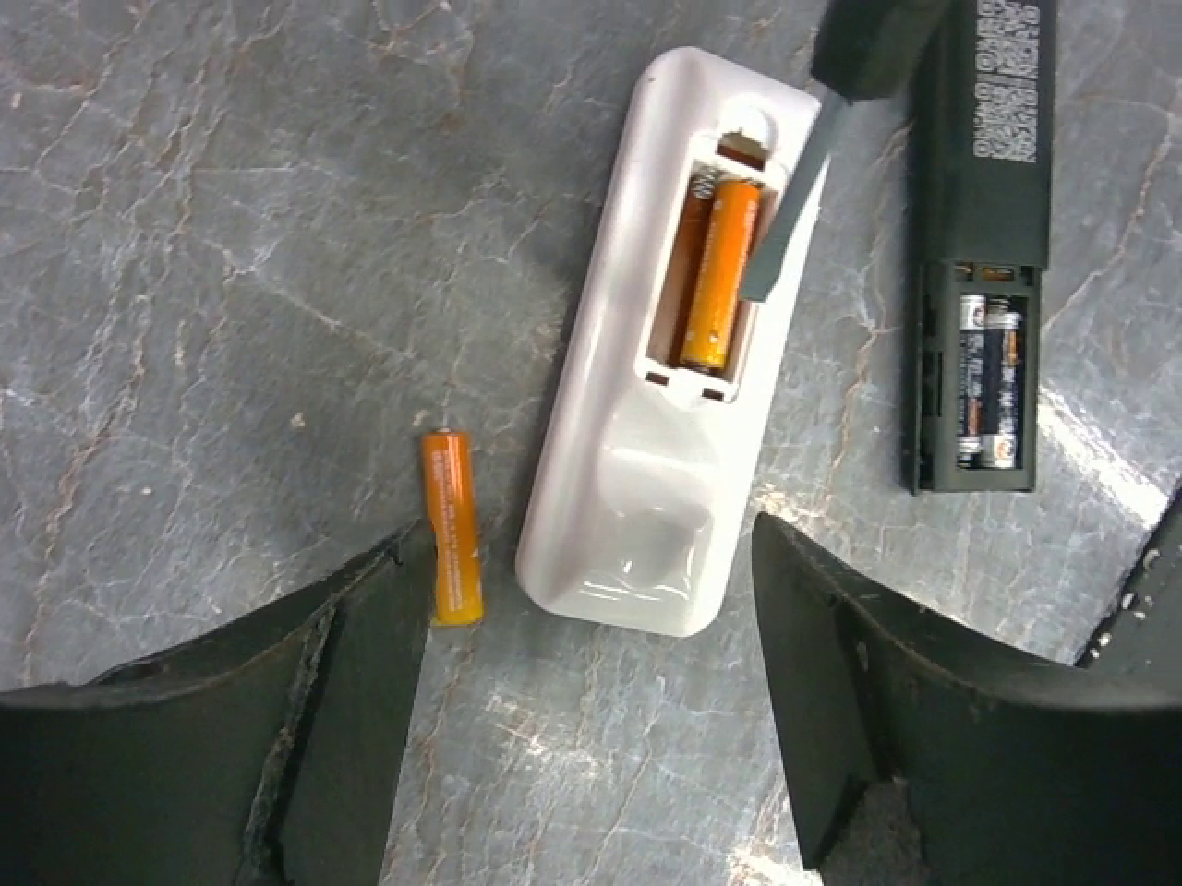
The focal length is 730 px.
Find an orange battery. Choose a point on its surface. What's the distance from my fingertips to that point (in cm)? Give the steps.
Where the fingertips would meet: at (590, 539), depth ~ 14.9 cm
Orange battery: at (446, 447), depth ~ 16.2 cm
Forward = object depth - fingertip depth = 16.2 - 14.9 = 1.3 cm
Right of the fingertips ~ -3.3 cm
Down from the fingertips ~ -1.9 cm
Distance = sqrt(forward**2 + right**2 + down**2) = sqrt(1.3**2 + (-3.3)**2 + (-1.9)**2) = 4.0 cm
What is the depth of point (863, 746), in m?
0.088
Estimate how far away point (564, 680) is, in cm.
17.6
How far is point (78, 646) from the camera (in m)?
0.150
